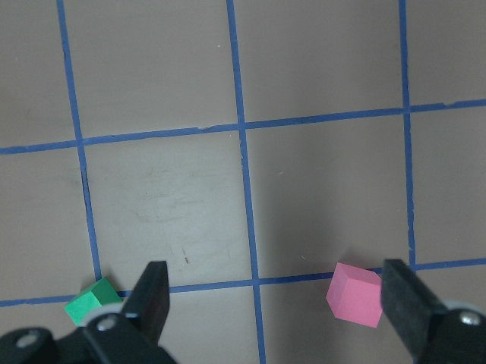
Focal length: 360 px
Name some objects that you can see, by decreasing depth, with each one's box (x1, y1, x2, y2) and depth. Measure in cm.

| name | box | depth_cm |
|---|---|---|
| green cube | [65, 278, 122, 325] | 51.0 |
| pink cube | [327, 262, 383, 328] | 46.9 |

